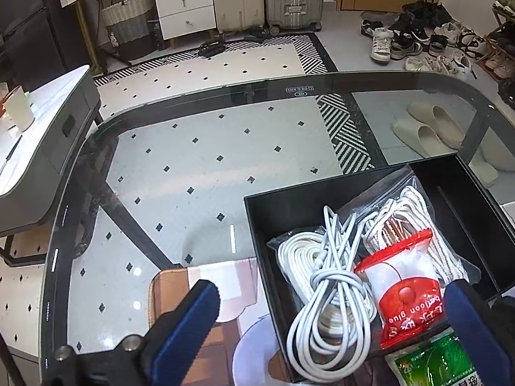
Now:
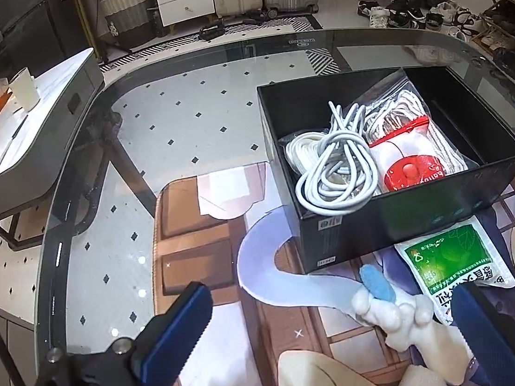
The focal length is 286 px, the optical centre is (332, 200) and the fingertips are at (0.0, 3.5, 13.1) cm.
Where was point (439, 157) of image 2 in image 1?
[437, 275]
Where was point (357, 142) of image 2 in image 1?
[351, 284]
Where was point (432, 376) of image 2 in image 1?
out of view
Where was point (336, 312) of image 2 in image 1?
out of view
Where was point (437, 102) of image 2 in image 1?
[442, 188]
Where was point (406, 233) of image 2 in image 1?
[397, 346]
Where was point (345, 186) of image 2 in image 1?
[337, 347]
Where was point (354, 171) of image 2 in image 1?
[347, 325]
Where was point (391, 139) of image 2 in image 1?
[389, 259]
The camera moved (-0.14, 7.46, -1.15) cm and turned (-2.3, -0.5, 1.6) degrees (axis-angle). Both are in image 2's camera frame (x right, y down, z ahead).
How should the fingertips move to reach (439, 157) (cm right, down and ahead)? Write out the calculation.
Same point in image 1: (437, 275)
Lens distortion: too large to triangulate
Depth by eye ≈ 19.6 cm
Right of the camera ≈ 7.7 cm
Down from the camera ≈ -3.2 cm
Offset = (right, down, depth) - fingertips = (7.7, -3.2, 19.6) - (0.0, 3.5, 13.1) = (7.7, -6.7, 6.5) cm
Between the fingers? no
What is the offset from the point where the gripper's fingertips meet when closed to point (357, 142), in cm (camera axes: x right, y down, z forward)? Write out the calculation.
Same point in image 1: (351, 284)
Lens distortion: small
Corrected for the turn = (351, 284) rotated by (2.3, 0.5, -1.6) degrees = (355, 271)
Disparity in y = 271 - 142 = 129 px
Pixels from centre = 271 - 200 = 71 px
Depth = (focal length · move down - pixels from centre · move ahead) / disparity = (286 · 7.46 - 71 · (-1.15)) / 129 = (2133.56 - (-81.65)) / 129 = 2215.21 / 129 = 17.2 cm
Right of the camera = (x - centre x) · depth / focal length = (357 - 332) · 17.2 / 286 = 1.5 cm
Down from the camera = (y - centre y) · depth / focal length = (142 - 200) · 17.2 / 286 = -3.5 cm
Offset = (right, down, depth) - fingertips = (1.5, -3.5, 17.2) - (0.0, 3.5, 13.1) = (1.5, -7.0, 4.1) cm
Between the fingers? no
